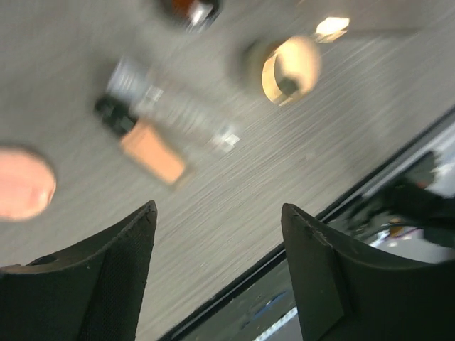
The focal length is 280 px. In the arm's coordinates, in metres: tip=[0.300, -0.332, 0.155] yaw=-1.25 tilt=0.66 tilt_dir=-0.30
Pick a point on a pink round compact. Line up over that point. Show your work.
Pink round compact: pixel (27, 177)
Where the gripper would land: (170, 151)
Gap right in the picture ≈ -0.113 m
Gap up in the picture ≈ -0.014 m
Picture right, in the arm's axes = (cos(yaw), sin(yaw)) = (cos(-1.25), sin(-1.25)) = (0.315, -0.949)
Picture up, in the arm's axes = (-sin(yaw), cos(yaw)) = (0.949, 0.315)
Move = gap right × picture right + gap up × picture up = -0.113 × (0.315, -0.949) + (-0.014) × (0.949, 0.315) = (-0.049, 0.103) m
Target = tip + move = (0.300, -0.332) + (-0.049, 0.103) = (0.251, -0.229) m
Length of the move = √((-0.049)² + 0.103²) = 0.114 m
Already lined up (within 0.02 m)? 0.114 ≥ 0.02, so no
